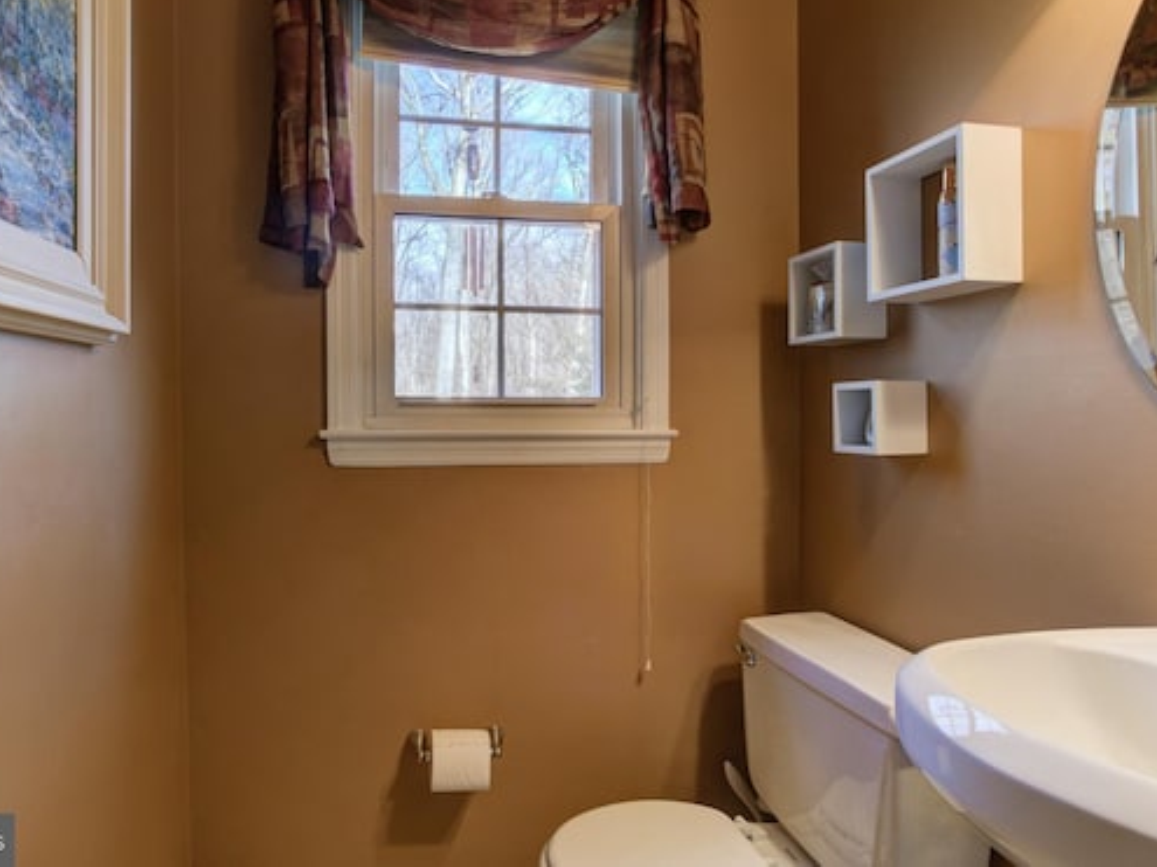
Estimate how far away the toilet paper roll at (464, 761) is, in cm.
157.1
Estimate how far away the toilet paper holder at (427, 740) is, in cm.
164.1
